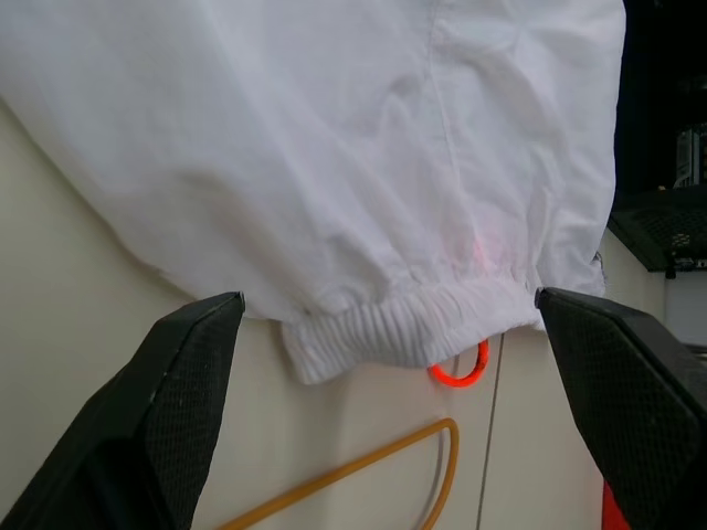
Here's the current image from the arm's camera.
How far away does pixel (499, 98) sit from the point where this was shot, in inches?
Pixel (499, 98) sits about 7.8 inches away.

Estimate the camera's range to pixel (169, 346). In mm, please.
The depth is 69 millimeters.

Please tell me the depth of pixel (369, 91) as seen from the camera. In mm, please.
It's roughly 135 millimeters from the lens.

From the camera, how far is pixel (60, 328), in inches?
4.0 inches.

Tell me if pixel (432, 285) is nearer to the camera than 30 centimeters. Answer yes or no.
Yes

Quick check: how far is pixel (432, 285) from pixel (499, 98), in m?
That's roughly 0.101 meters.

